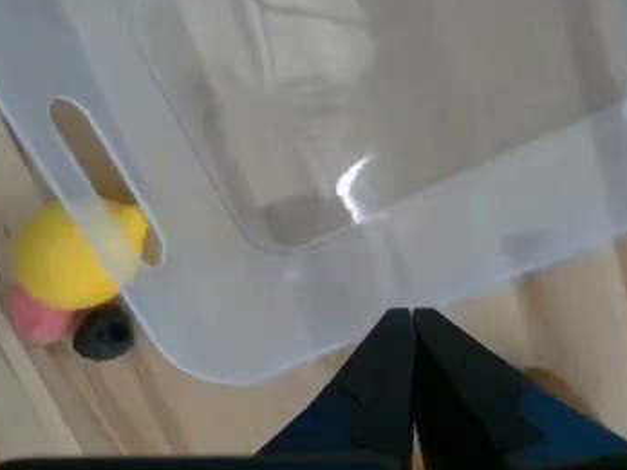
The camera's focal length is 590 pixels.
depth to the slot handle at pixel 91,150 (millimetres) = 249
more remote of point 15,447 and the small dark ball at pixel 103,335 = point 15,447
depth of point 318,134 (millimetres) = 235
